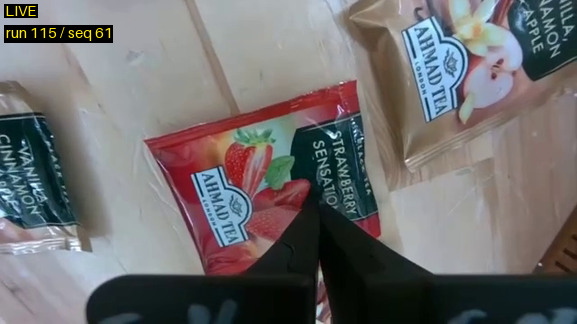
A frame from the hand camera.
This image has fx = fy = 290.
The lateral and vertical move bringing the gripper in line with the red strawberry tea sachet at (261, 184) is 2.0 cm left and 1.1 cm up.
